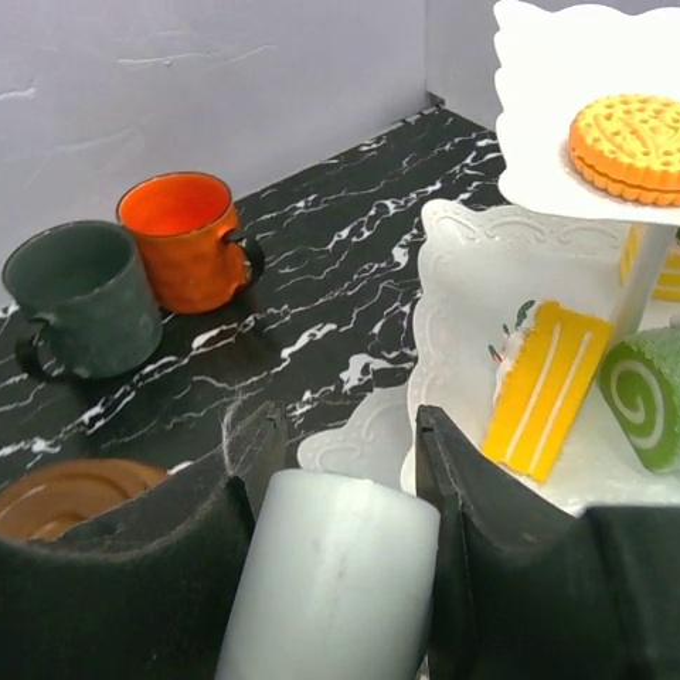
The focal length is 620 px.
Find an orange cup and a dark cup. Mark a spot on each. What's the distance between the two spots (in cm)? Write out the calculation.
Orange cup: pixel (204, 258), depth ≈ 46.8 cm
Dark cup: pixel (88, 268), depth ≈ 47.1 cm
Offset across the image ≈ 9.1 cm
Depth offset = 47.1 − 46.8 = 0.3 cm
Distance = √(offset across the image² + depth offset²) = √(9.1² + 0.3²) = 9.1 cm
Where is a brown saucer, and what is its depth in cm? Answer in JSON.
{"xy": [71, 489], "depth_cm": 36.2}
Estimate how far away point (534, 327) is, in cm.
25.9
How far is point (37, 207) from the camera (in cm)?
54.7
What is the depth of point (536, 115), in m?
0.196
